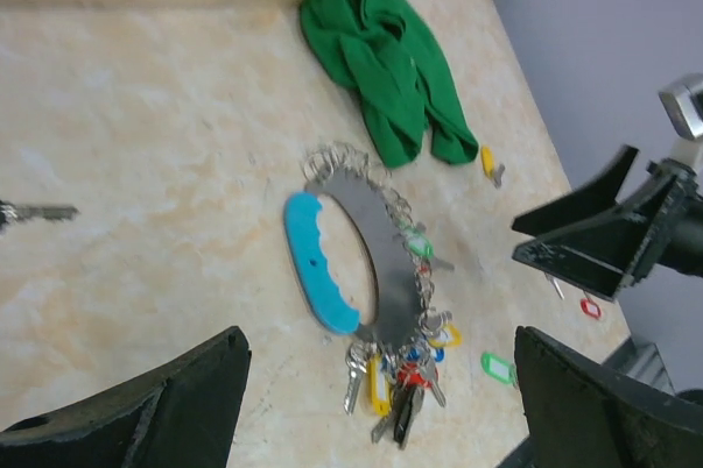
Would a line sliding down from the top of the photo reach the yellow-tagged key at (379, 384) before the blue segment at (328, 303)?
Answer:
No.
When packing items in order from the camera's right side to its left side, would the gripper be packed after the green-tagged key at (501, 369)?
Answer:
Yes.
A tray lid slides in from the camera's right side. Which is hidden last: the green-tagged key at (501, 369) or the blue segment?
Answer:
The blue segment.
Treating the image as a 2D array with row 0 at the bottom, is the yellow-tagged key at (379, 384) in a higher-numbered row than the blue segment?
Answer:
No.
